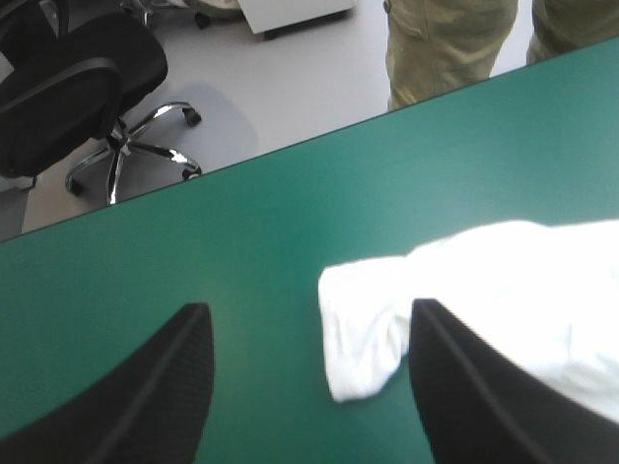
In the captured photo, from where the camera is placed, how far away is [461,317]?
0.306 metres

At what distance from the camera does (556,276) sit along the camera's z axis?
0.296 metres

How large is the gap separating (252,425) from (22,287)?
0.257 m

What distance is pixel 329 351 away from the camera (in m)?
0.319

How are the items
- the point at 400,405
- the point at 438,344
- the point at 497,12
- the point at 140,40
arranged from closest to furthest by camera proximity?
the point at 438,344, the point at 400,405, the point at 497,12, the point at 140,40

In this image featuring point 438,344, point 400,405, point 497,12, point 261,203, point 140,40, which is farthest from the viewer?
point 140,40

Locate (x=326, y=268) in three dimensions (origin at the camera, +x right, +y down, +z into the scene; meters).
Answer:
(0.012, 0.026, 0.352)

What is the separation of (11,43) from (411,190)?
5.229 ft

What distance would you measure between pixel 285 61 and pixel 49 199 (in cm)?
101.8

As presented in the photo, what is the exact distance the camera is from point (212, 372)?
0.394 ft

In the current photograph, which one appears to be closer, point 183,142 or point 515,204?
point 515,204

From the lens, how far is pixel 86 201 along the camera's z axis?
69.45 inches

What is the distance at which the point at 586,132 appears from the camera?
0.342 meters

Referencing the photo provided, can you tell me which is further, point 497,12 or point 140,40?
point 140,40

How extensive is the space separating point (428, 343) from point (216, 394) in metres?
0.260

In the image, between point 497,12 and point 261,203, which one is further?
point 497,12

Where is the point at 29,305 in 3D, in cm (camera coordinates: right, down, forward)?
(-23.8, 6.3, 42.1)

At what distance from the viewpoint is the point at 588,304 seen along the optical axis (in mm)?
287

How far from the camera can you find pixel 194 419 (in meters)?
0.106

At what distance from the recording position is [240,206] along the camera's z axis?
404mm

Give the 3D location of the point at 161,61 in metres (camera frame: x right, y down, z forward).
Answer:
(-0.411, -0.474, 1.334)

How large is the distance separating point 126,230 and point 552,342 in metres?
0.338

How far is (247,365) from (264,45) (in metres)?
1.764
